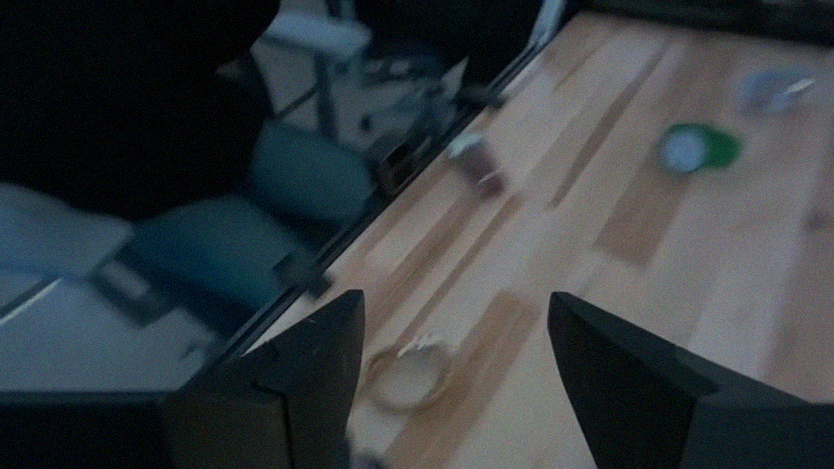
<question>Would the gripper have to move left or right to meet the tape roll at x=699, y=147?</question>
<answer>Right.</answer>
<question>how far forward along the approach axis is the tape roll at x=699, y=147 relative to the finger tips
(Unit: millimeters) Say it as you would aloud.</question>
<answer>Two hundred eighty-six millimetres.</answer>
